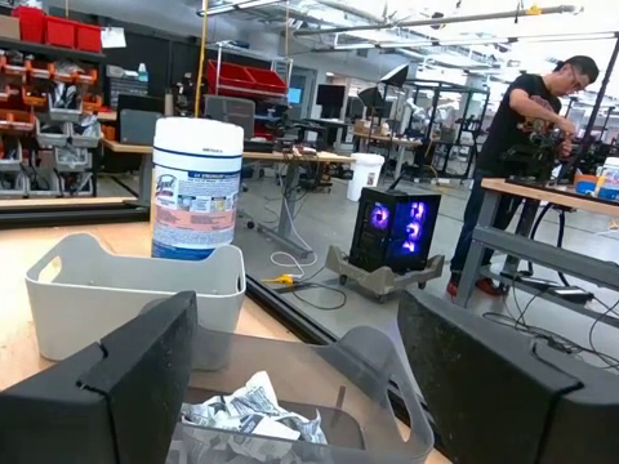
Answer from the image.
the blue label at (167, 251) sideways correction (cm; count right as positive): -12.0
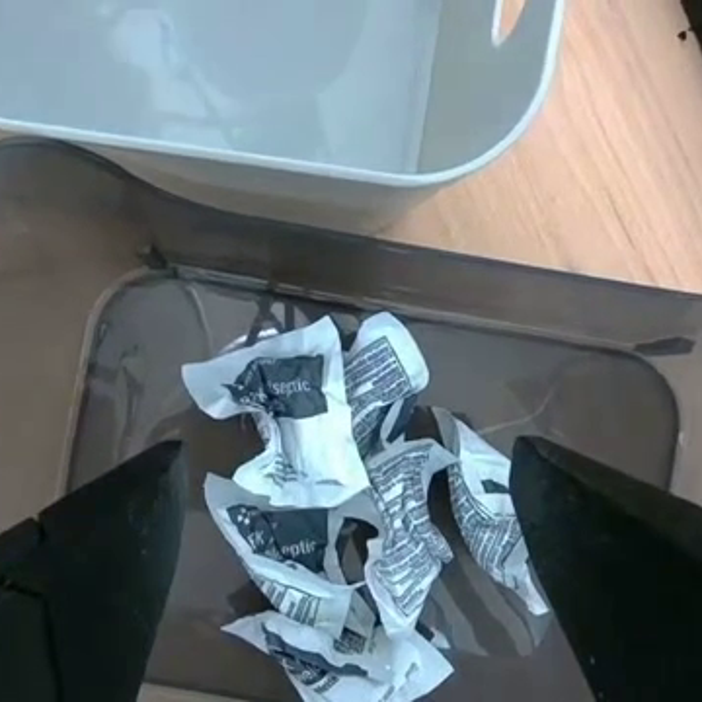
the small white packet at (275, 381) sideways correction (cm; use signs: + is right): -1.3
